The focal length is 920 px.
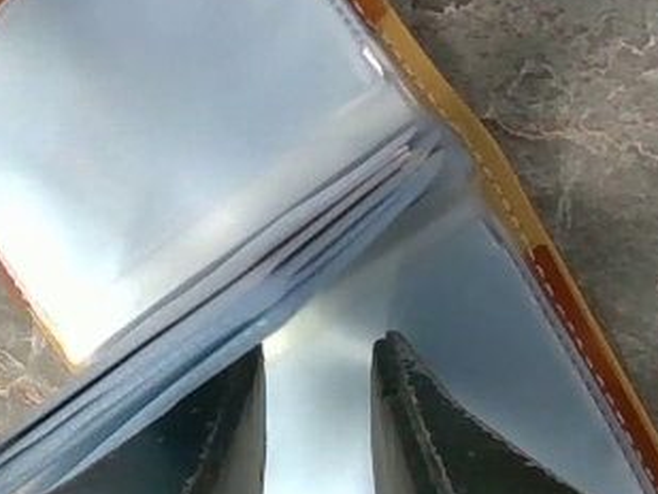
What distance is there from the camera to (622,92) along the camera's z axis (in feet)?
0.442

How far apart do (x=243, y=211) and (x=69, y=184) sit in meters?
0.035

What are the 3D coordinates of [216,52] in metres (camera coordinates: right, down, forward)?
(-0.018, -0.031, 0.147)

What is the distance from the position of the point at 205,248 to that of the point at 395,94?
0.045m

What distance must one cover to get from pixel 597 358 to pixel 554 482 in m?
0.052

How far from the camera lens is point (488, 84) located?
0.479 feet

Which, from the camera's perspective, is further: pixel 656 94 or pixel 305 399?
pixel 305 399

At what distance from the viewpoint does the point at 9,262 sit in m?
0.180

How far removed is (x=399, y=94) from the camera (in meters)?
0.140

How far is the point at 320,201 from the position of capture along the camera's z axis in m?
0.150

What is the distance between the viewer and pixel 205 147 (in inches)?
6.09

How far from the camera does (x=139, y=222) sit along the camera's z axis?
16.5 centimetres

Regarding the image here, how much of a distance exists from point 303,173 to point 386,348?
0.109ft

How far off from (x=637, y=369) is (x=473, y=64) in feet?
0.176

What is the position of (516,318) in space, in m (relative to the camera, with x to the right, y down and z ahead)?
(0.029, 0.011, 0.145)

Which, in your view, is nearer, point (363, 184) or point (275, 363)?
point (363, 184)

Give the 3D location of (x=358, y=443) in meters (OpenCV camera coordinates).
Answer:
(0.005, 0.035, 0.162)

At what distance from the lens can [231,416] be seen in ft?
0.345

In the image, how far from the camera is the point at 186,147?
156 millimetres
